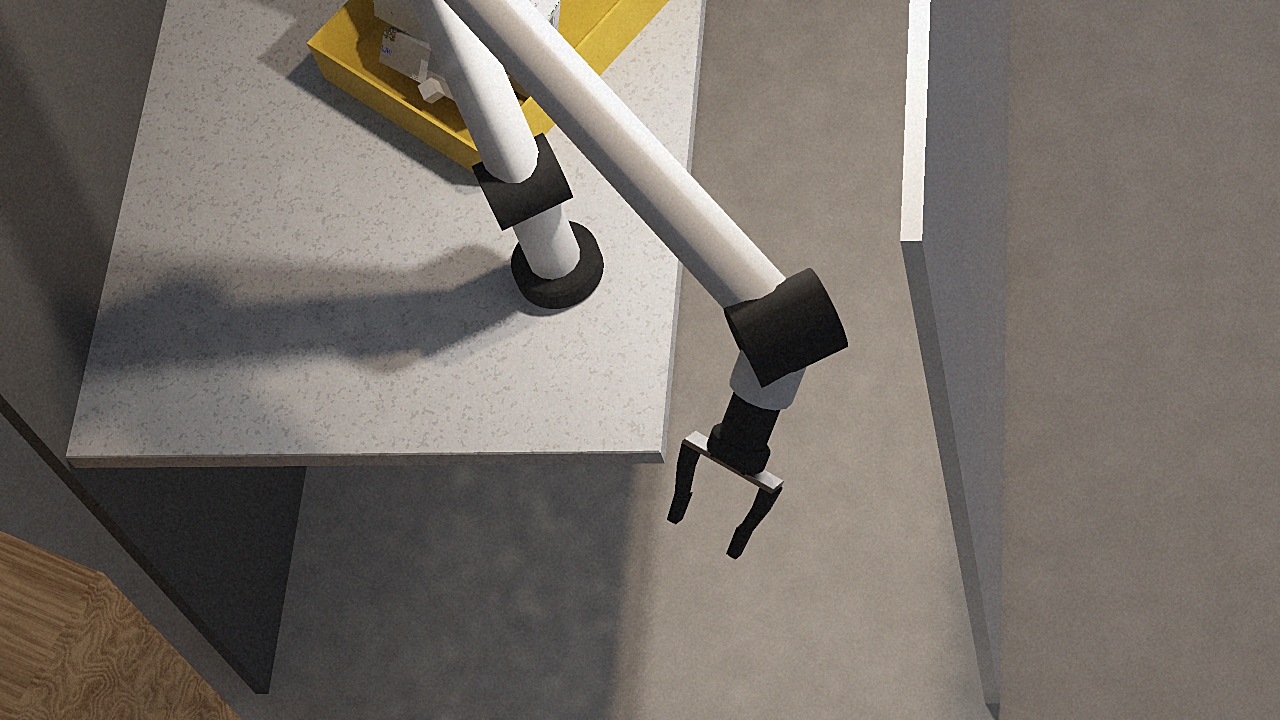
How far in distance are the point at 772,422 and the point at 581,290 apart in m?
0.60

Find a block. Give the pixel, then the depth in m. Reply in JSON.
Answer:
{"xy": [431, 90], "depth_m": 2.882}

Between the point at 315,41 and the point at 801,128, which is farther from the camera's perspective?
the point at 801,128

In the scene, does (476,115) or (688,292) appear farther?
(688,292)

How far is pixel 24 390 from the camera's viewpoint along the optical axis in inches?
106.79

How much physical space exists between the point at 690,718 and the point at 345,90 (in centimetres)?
99.3

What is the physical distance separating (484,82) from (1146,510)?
1299 mm

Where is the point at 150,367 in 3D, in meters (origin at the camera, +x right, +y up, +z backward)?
(-0.585, -0.009, -2.852)

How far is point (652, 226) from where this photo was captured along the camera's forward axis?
2212 mm

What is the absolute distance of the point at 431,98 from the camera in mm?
2889

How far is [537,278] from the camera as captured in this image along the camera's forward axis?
276.6 centimetres

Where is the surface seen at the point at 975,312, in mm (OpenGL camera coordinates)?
(406, 57, -2889)

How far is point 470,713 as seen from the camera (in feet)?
11.06

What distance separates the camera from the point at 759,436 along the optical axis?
2203 mm

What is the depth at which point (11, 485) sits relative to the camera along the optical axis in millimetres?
3705

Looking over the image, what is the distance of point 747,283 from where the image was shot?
2.16 m

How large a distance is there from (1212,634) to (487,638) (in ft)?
3.32

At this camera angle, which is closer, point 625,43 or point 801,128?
point 625,43
